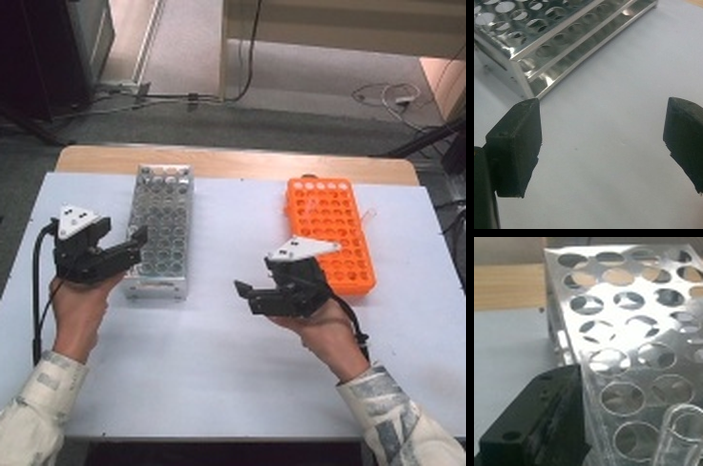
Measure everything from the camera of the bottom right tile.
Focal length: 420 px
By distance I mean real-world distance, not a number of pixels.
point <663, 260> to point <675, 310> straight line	5.4 cm
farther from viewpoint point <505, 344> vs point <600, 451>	point <505, 344>
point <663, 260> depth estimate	27.1 cm
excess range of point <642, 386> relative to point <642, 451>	2.6 cm
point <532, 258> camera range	174.8 cm
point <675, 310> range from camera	23.1 cm
